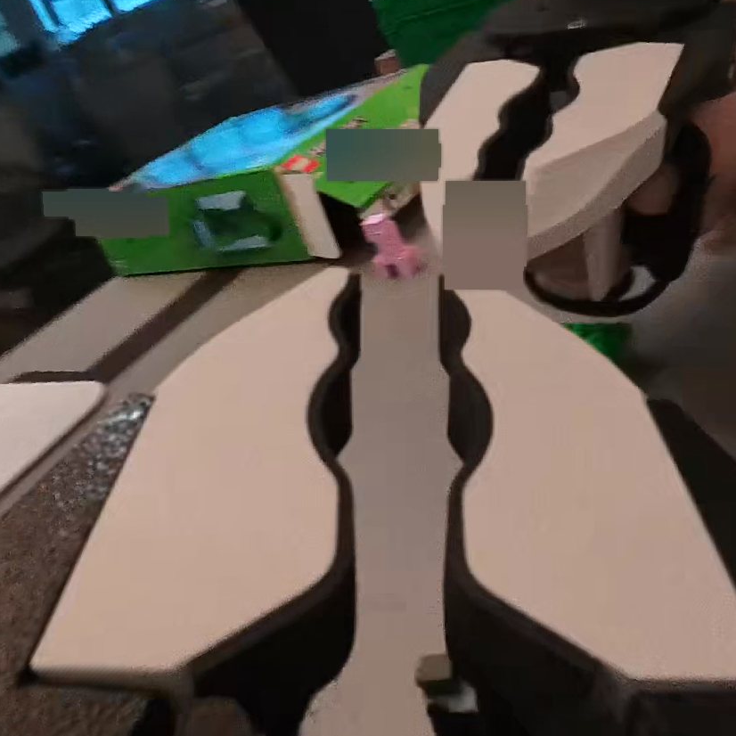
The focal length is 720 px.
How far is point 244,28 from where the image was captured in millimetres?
3989

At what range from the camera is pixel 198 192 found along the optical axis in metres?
0.55

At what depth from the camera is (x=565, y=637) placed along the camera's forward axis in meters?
0.07

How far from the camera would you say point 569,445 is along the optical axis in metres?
0.09

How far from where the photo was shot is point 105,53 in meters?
4.12
